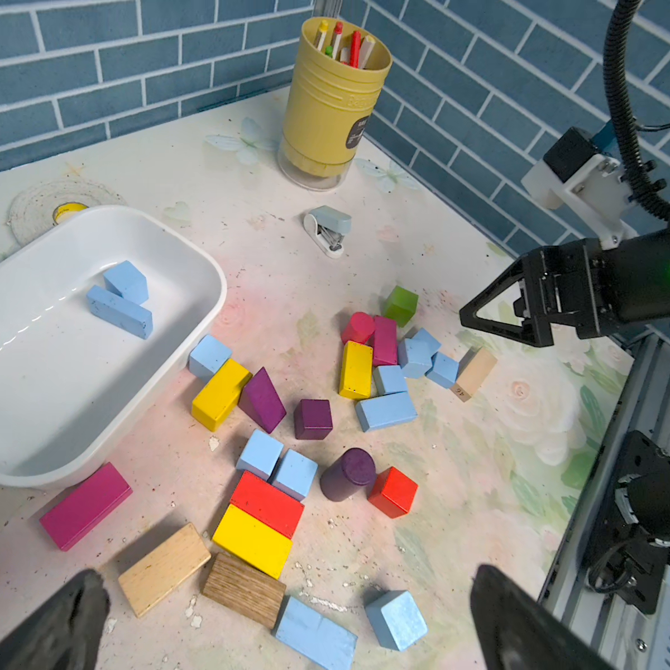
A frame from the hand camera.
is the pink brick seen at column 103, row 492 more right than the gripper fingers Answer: no
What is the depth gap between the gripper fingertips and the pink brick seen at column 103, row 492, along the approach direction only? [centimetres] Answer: 15.5
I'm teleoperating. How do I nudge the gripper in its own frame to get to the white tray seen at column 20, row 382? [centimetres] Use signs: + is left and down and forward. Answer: (+23.1, +7.7, +22.1)
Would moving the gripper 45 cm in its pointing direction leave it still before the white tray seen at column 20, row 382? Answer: no
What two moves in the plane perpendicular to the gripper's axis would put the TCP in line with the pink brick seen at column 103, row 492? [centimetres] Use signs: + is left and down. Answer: (+14.2, +13.0)
